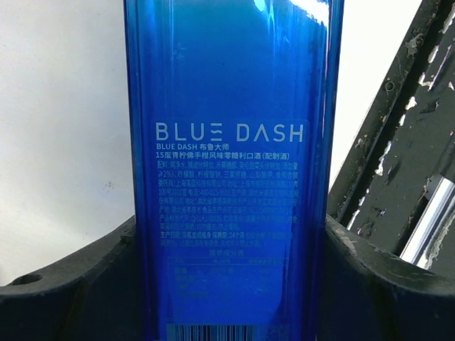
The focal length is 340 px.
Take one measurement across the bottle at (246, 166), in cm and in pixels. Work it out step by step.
Real size ≈ 5.9 cm
Opposite edges: (133, 166), (329, 166)
Apparent size = 329 − 133 = 196 px
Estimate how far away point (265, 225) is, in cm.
10.3
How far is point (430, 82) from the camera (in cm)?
22.6
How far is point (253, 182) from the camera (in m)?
0.100
